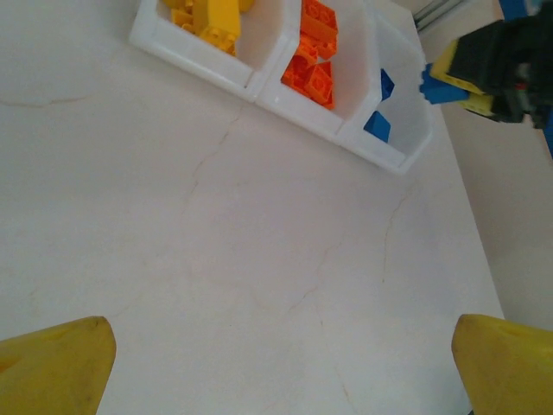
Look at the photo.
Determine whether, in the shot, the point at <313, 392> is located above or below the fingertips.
below
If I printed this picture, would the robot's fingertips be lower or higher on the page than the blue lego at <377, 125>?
lower
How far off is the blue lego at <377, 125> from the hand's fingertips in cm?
40.0
